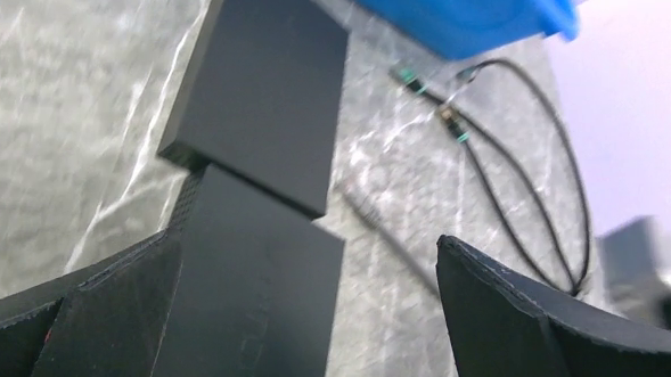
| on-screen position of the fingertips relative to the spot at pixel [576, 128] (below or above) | Below. |
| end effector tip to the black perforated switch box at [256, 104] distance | 0.129 m. |
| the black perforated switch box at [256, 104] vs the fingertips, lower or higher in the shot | Higher. |
